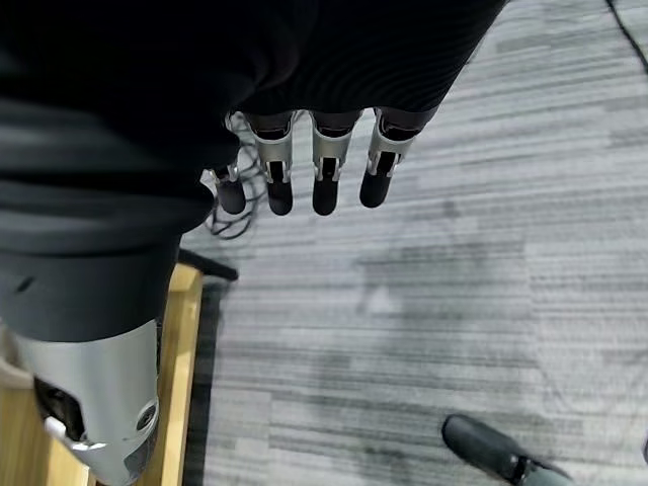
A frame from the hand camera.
The spot at pixel (326, 293) sits 67.4 cm from the camera.
The estimated depth of the spot at pixel (331, 227) from the camera is 70.7 cm.
From where the picture was taken, the spot at pixel (91, 318) is about 6.1 cm away.
Looking through the camera, the spot at pixel (576, 414) is about 51.3 cm away.
Along the optical axis, the spot at pixel (426, 259) is offset behind the spot at pixel (95, 385) by 56.2 cm.
The distance separating the spot at pixel (331, 227) and the spot at pixel (91, 318) is roughly 65.8 cm.
